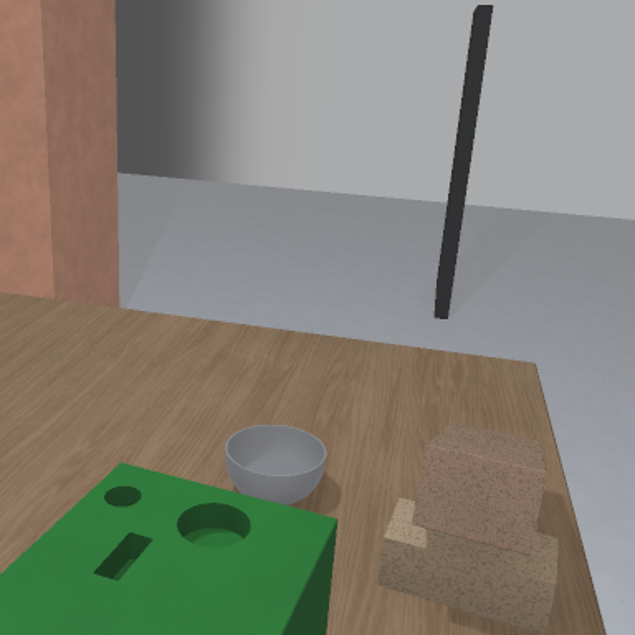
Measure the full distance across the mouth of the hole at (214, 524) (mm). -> 31
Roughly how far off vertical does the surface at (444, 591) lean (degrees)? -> 0
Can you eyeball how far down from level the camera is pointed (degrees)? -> 20
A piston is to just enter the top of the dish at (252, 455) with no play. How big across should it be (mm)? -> 62
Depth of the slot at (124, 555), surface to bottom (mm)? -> 13
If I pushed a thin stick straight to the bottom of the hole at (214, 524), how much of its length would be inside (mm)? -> 13
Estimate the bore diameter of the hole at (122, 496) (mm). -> 16
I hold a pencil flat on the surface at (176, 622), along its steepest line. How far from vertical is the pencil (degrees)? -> 90
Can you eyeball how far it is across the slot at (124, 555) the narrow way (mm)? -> 11
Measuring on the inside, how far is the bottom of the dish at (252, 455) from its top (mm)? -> 23
